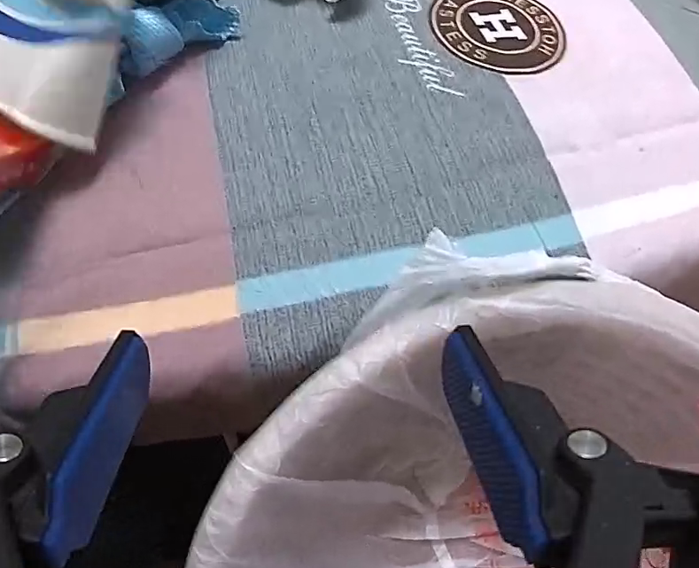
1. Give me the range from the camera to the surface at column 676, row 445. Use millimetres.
Depth: 244 millimetres.
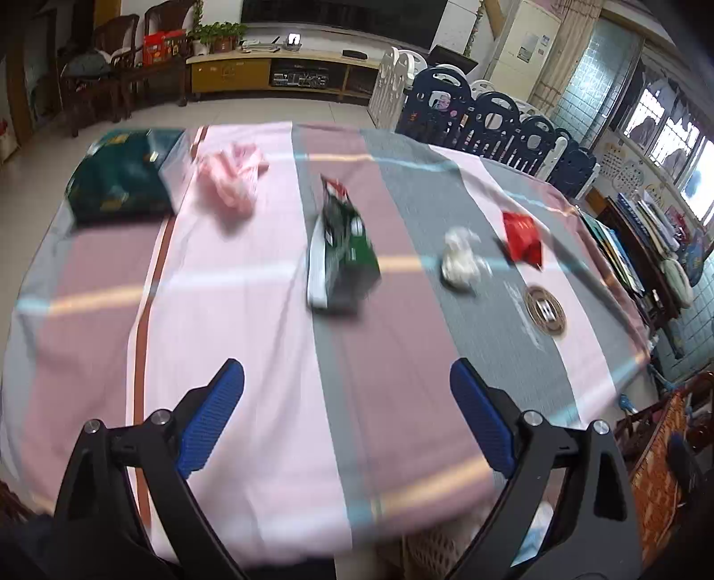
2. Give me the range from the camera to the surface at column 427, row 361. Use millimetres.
Depth: 214 millimetres.
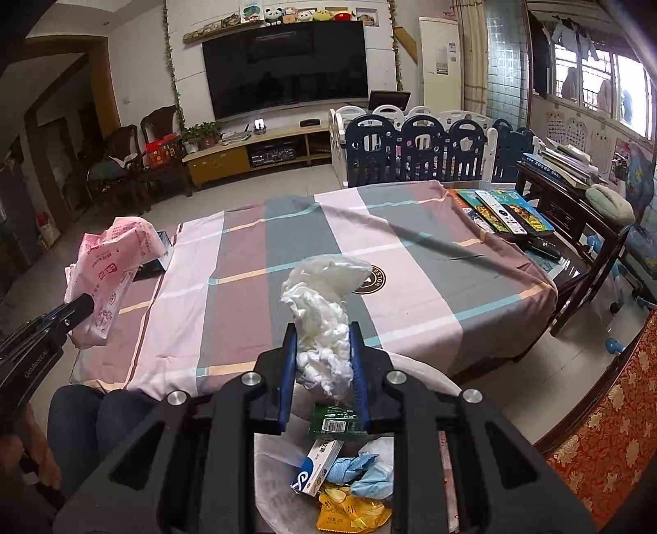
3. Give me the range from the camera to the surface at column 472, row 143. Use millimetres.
Depth: 1492 millimetres.
